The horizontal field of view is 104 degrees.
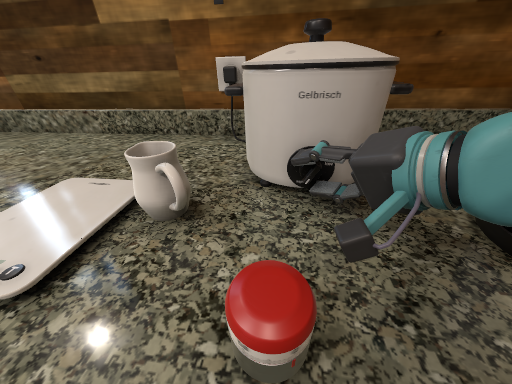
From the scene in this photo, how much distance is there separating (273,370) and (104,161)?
561mm

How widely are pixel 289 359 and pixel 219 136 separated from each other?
2.007ft

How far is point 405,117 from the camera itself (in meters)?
0.558

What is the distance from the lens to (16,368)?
0.152 m

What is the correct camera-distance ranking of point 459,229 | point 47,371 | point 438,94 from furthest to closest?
point 438,94 → point 459,229 → point 47,371

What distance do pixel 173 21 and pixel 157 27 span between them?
0.162 feet

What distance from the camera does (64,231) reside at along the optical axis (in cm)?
25.4

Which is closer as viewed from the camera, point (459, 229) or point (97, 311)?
point (97, 311)

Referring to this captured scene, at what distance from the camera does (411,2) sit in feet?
1.485

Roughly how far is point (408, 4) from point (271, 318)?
2.249 ft

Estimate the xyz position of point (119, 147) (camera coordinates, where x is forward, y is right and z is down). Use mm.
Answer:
(581, -391, -128)

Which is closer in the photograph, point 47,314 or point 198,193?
point 47,314

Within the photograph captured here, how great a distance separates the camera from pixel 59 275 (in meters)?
0.220

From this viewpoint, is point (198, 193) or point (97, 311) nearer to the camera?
point (97, 311)

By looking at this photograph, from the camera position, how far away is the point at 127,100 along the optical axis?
0.657 metres

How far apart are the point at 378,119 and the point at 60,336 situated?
17.10 inches

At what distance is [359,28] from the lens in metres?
0.488

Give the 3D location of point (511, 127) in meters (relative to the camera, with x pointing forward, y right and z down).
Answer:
(0.121, 0.152, -0.038)

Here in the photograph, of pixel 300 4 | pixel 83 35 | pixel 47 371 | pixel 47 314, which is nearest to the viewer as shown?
pixel 47 371

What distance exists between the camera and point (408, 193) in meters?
0.166

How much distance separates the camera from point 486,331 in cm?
16.5

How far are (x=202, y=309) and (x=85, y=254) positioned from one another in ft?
0.560

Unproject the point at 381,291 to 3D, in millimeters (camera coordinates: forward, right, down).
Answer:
(196, 121, 96)
